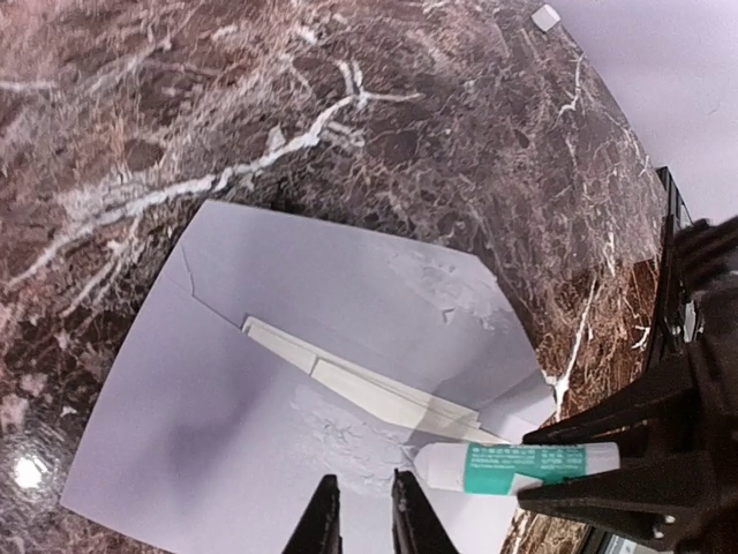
### What forward distance along the gripper's axis separates the fingertips from the white-and-green glue tube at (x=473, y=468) in cm?
4.0cm

### How far forward along the gripper's axis does the envelope at (x=298, y=349) sit relative to the gripper's fingertips in cm?
6.7cm

### How much lateral travel brings the tool tip in line with the white-and-green glue tube in cm?
Right 4.5cm

### Q: lateral offset of the envelope at (x=298, y=349) from the end effector's fingertips. (in cm)
Left 2.7cm

